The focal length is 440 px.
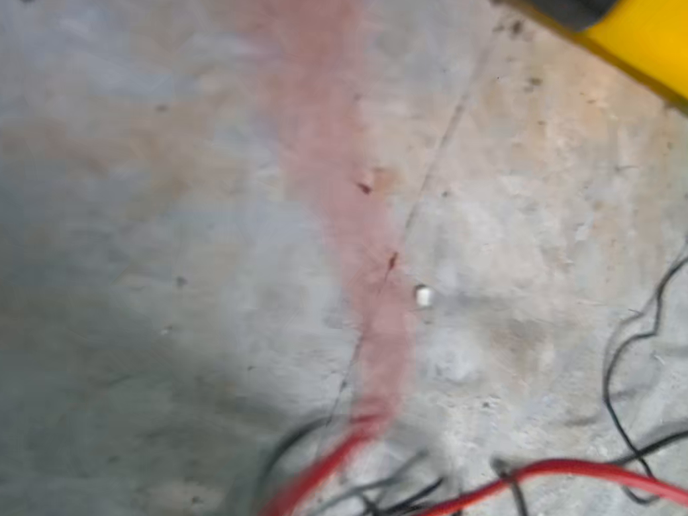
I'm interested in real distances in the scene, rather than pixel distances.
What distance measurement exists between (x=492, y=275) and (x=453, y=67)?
0.186ft

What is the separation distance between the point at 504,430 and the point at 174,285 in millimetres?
111

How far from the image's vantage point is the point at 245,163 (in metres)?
0.10

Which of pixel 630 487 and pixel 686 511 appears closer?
pixel 630 487

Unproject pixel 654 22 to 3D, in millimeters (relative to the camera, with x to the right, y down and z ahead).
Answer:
(76, -53, 110)

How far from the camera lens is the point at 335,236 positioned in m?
0.11

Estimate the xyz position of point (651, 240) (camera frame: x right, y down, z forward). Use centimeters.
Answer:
(12.8, -0.6, 17.8)

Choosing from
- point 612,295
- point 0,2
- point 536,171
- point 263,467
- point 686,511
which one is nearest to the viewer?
point 0,2

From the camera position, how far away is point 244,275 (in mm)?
100

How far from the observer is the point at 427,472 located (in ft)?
0.41

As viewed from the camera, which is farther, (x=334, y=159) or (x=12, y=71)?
(x=334, y=159)

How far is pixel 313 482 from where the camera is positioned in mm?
108

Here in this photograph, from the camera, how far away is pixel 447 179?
12.7 cm

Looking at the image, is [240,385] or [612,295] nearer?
[240,385]

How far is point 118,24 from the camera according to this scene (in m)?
0.09

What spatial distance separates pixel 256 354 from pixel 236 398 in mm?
10

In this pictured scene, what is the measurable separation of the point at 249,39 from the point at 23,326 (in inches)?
2.67

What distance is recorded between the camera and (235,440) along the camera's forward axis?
9.9 cm

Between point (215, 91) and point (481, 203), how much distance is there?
0.08 metres

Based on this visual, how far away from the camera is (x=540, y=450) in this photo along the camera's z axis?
0.489 feet

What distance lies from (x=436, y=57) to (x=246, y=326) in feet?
0.27

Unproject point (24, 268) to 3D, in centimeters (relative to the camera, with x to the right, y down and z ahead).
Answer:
(-5.6, 0.2, 8.3)

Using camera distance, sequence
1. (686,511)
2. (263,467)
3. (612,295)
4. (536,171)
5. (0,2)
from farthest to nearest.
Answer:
(686,511) → (612,295) → (536,171) → (263,467) → (0,2)
